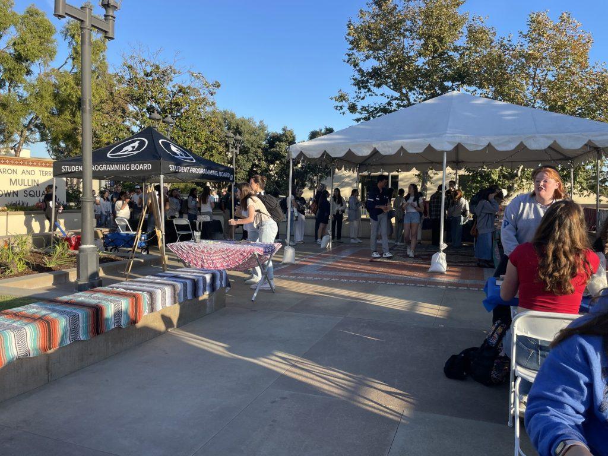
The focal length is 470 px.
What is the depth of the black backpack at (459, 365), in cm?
404.3
